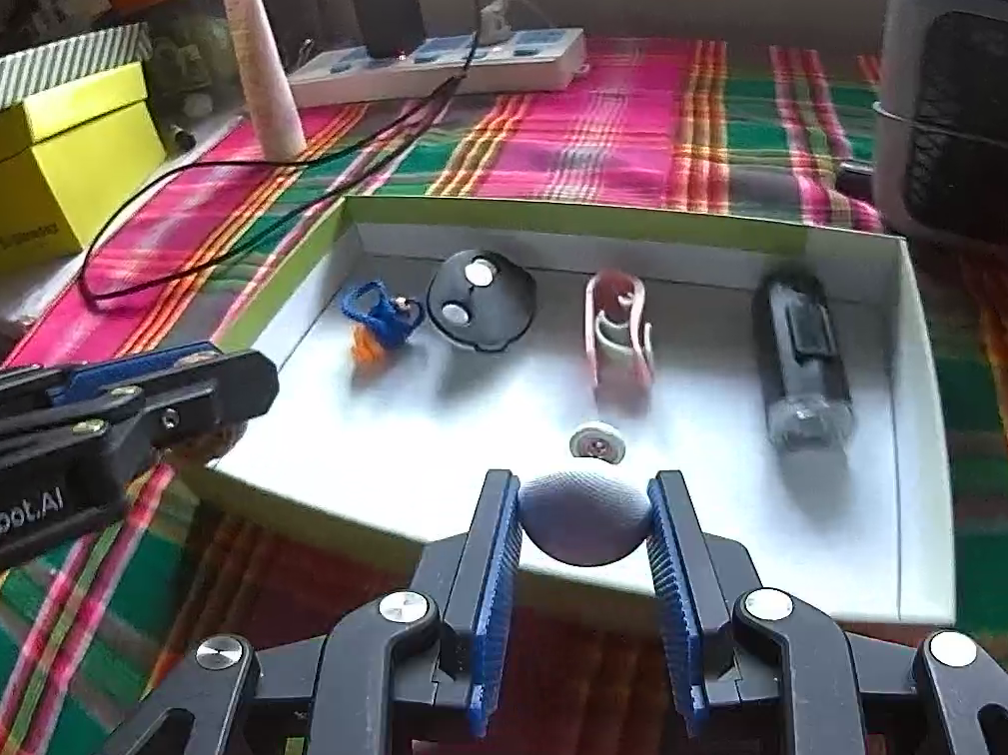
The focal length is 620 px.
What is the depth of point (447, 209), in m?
0.255
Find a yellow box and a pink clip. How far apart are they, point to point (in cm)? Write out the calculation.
Yellow box: pixel (101, 144), depth ≈ 36.7 cm
Pink clip: pixel (617, 334), depth ≈ 21.7 cm
Difference across the image ≈ 42.3 cm
Depth difference = 36.7 - 21.7 = 15.0 cm
Straight-line distance = √(difference across the image² + depth difference²) = √(42.3² + 15.0²) = 44.9 cm
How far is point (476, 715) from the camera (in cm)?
6.6
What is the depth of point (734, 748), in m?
0.127
